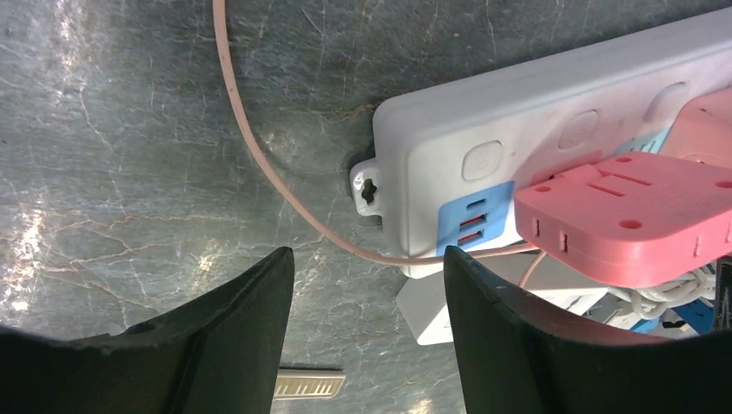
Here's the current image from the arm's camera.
Prompt: Answer this for the image: pixel (148,292) closer to the camera than pixel (656,309)?
Response: yep

Prompt: Tell me whether pixel (180,189) is closer to the camera than pixel (43,82).
Response: nope

Prompt: the camera and pixel (411,238) more than 30 centimetres apart?
Response: nope

Prompt: What distance is pixel (153,193) from the camera at? Spell it out.
Response: thirteen centimetres

Prompt: How far is pixel (411,238) to pixel (656,309)? Spell it out.
Response: thirty-two centimetres

Prompt: Say how far pixel (153,193) is from pixel (43,82). Spell it out.
Response: four centimetres

